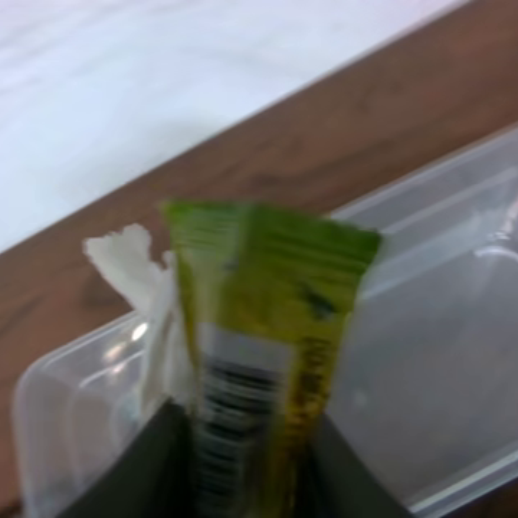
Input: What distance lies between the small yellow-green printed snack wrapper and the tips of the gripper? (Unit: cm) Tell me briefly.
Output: The gap is 4.5cm.
